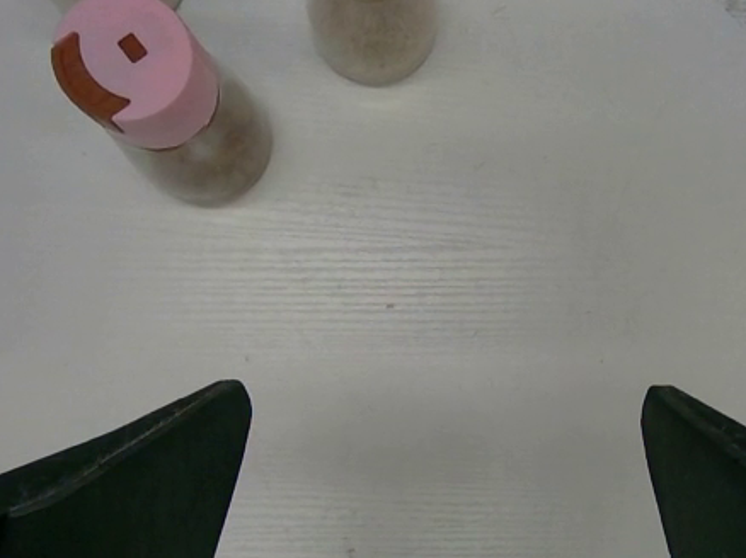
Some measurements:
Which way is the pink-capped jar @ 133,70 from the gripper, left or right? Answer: Compared with the jaws, the pink-capped jar @ 133,70 is off to the left.
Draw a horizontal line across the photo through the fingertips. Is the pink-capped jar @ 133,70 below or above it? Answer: The pink-capped jar @ 133,70 appears above the fingertips in the photo.
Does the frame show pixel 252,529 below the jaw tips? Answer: Yes.
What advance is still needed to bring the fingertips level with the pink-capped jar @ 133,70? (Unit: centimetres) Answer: Looking down the gripper's axis, the fingertips are behind the pink-capped jar @ 133,70 by 12.4 centimetres.
